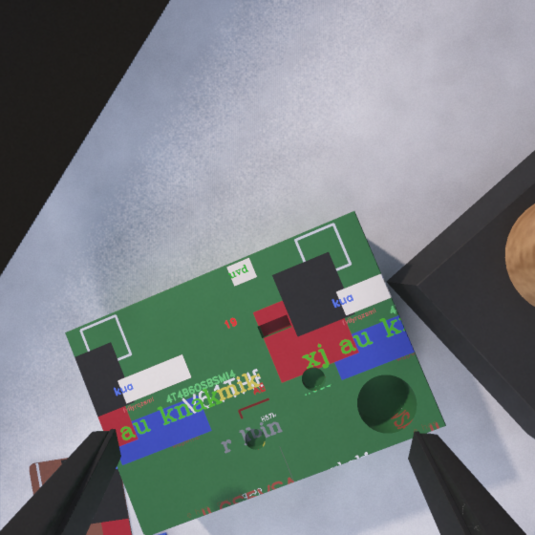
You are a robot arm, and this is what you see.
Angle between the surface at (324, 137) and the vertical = 90°
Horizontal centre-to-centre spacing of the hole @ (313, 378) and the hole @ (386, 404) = 0.03 metres
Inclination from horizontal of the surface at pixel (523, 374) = 0°
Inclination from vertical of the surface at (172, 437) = 90°
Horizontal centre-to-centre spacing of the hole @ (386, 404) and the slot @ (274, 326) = 0.06 metres
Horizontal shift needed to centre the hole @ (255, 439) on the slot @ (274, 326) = 0.05 metres
